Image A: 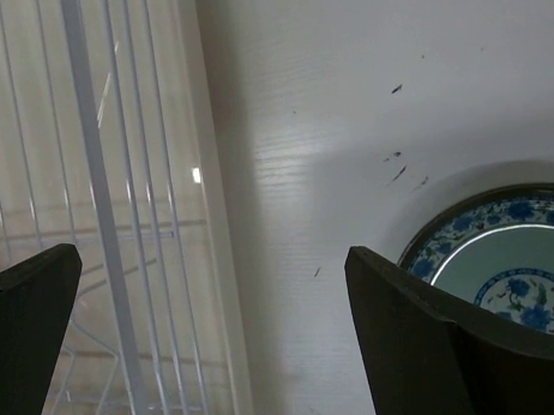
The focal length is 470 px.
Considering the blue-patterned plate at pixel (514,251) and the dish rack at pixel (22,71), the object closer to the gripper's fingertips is the blue-patterned plate.
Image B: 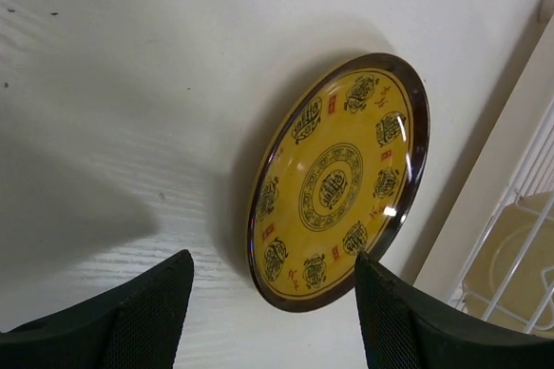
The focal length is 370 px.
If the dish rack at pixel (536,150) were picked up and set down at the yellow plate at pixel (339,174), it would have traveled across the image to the left.
